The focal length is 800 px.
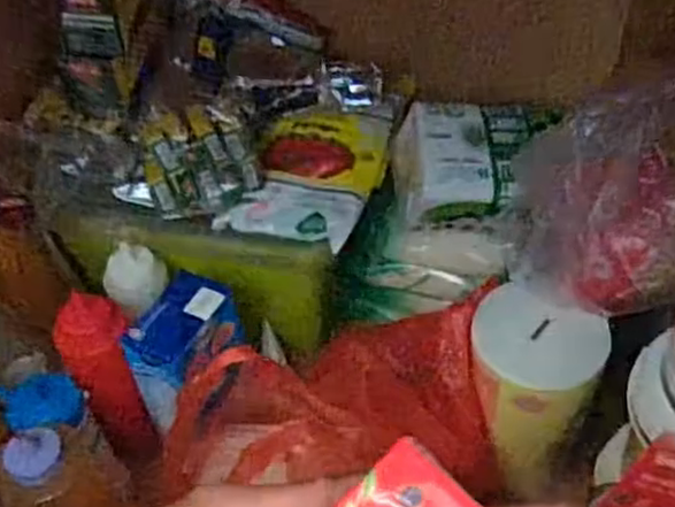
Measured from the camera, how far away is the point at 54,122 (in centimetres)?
74.4

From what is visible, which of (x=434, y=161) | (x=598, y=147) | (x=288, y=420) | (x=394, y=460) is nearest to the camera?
(x=394, y=460)

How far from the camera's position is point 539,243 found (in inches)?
24.92

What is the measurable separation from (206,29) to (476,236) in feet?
1.070

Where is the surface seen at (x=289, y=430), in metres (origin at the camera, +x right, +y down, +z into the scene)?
(-0.032, 0.120, 0.532)

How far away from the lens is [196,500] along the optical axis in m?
0.337

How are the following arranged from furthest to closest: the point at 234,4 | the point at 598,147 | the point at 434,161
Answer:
the point at 234,4 → the point at 434,161 → the point at 598,147

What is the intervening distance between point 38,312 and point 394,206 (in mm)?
353

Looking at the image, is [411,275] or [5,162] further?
[411,275]

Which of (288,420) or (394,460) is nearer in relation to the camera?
(394,460)

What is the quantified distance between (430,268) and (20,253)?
0.392 metres

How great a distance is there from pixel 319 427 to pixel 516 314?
0.203 m

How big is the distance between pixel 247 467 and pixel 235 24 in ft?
1.467

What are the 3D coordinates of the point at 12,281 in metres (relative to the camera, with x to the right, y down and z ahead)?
(-0.293, 0.026, 0.724)

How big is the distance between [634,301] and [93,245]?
1.620ft

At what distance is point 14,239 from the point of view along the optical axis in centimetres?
72.4

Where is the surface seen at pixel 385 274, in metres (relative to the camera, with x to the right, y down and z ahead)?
(0.051, 0.022, 0.832)

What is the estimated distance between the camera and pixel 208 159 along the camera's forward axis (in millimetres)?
700

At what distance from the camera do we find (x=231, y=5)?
782 mm

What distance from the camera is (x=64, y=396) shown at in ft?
2.208

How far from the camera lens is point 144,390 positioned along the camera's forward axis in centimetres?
73.7

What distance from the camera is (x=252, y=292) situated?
0.849m

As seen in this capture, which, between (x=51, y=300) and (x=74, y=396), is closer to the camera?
(x=74, y=396)
